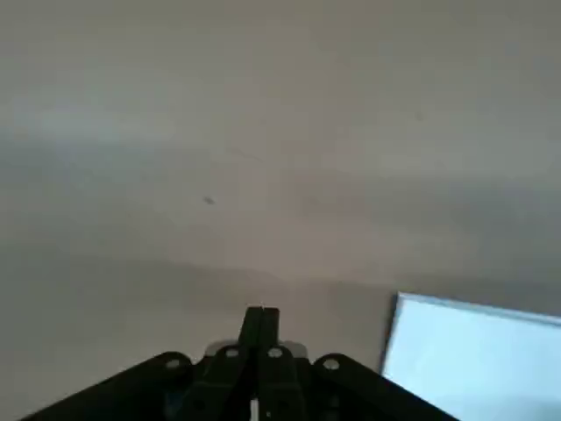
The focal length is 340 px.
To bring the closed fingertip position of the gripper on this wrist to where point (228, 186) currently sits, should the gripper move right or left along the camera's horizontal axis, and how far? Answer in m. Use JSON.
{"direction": "left", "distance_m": 0.026}

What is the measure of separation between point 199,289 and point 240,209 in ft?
0.205

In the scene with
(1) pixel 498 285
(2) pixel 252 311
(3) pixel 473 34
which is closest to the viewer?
(2) pixel 252 311

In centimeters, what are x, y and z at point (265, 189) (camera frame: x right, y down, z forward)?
(-1.1, -1.6, 22.0)

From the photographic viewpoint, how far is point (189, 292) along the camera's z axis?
23.1cm

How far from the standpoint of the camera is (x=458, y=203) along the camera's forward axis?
0.218 meters

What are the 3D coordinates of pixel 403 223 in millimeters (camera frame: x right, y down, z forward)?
(79, 5, 221)

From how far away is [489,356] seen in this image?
0.231 metres

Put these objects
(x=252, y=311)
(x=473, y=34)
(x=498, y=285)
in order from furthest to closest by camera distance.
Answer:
(x=498, y=285) → (x=473, y=34) → (x=252, y=311)

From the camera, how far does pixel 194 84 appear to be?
212 millimetres

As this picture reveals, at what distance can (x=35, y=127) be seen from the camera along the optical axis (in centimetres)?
21.8

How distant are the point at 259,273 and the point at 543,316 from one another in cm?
19.3

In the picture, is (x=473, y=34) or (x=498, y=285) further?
(x=498, y=285)

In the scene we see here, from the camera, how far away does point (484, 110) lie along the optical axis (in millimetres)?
210

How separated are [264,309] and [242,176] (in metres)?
0.099

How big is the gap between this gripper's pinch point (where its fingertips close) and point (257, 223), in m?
0.082

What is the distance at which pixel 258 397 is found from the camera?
0.083 m

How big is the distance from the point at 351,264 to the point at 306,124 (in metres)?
0.095

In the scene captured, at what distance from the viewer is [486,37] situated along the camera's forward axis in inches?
8.03

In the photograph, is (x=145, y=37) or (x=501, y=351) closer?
(x=145, y=37)

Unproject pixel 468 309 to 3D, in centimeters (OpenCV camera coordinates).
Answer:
(12.6, 6.3, 22.7)

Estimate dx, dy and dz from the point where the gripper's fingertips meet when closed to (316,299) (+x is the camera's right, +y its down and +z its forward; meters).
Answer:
(0.031, 0.006, 0.073)

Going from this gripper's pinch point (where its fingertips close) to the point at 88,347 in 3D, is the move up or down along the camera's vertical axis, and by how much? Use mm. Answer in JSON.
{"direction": "down", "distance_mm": 43}

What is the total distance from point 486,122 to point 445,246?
8.2 cm

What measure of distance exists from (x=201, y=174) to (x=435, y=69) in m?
0.160

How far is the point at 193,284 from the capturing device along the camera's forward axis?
0.230 m

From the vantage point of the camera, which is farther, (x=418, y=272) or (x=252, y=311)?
(x=418, y=272)
